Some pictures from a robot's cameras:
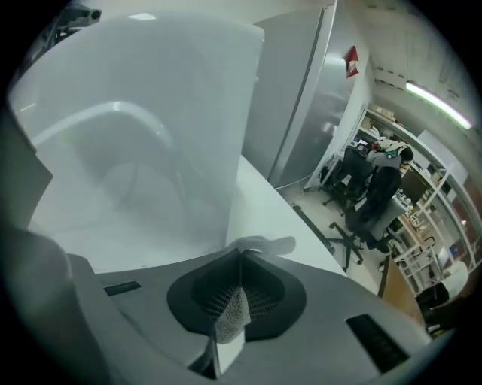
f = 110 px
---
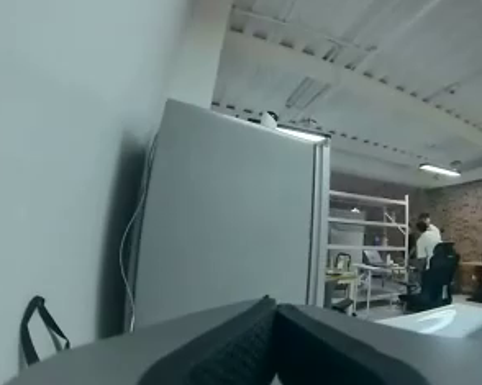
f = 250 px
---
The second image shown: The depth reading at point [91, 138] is 67.2 centimeters.
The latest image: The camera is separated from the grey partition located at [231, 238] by 94.5 centimeters.
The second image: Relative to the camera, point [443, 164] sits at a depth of 511.5 centimeters.
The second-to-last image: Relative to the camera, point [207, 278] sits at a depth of 9.0 centimeters.
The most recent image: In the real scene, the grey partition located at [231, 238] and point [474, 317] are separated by 86.1 centimeters, point to point.
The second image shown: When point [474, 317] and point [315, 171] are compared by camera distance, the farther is point [315, 171].
